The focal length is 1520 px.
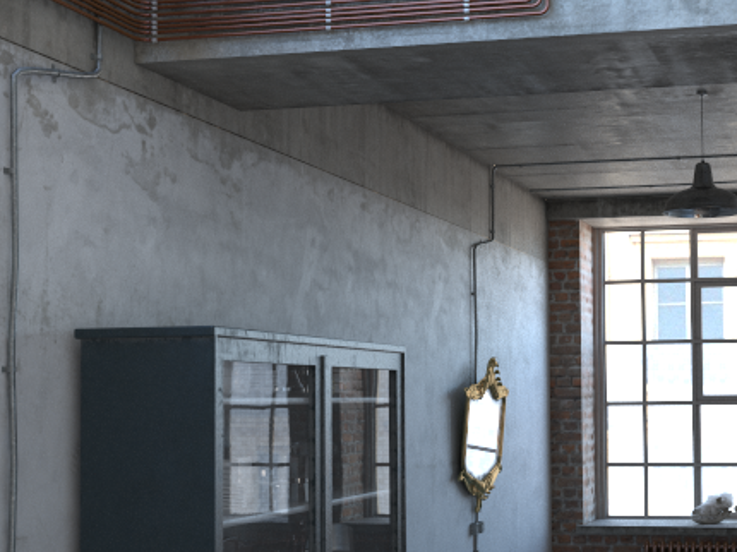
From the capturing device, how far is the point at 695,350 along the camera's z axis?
14593 mm

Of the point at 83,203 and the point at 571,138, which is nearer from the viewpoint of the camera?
the point at 83,203

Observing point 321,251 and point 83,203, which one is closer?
point 83,203

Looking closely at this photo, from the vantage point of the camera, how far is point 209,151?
7151 mm

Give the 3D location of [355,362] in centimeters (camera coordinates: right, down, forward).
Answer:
(-6, 41, 720)

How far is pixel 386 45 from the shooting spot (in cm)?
612

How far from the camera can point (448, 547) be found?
10.8m

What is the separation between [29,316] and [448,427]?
5.60m

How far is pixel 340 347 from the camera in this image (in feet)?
22.9

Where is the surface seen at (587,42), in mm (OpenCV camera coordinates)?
(866, -927, 5996)

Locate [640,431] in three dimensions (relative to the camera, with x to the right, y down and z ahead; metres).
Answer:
(2.66, 1.52, 14.71)

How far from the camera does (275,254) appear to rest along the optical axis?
786 centimetres

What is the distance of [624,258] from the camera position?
14.9 metres

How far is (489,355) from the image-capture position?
1205cm

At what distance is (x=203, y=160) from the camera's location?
708 cm

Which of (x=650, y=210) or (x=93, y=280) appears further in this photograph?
(x=650, y=210)

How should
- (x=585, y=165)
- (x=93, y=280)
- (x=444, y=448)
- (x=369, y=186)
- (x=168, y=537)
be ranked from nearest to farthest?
1. (x=168, y=537)
2. (x=93, y=280)
3. (x=369, y=186)
4. (x=444, y=448)
5. (x=585, y=165)

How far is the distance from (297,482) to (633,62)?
2.28m

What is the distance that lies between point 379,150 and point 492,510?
3737 millimetres

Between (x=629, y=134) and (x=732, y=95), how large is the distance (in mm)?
1487

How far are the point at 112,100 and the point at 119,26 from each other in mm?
318

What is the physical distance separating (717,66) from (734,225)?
27.5 feet

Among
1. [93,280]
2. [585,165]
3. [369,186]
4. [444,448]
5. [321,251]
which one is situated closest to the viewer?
[93,280]
